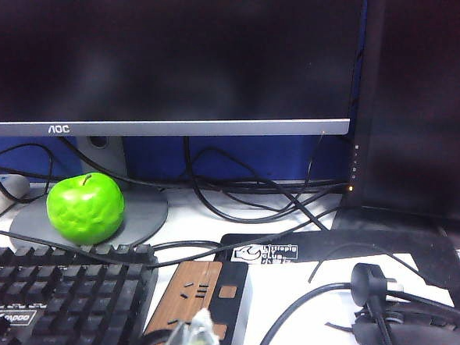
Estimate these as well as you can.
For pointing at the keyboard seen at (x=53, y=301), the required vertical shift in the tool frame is down.
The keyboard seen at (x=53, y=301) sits 0.243 metres from the gripper's fingertips.
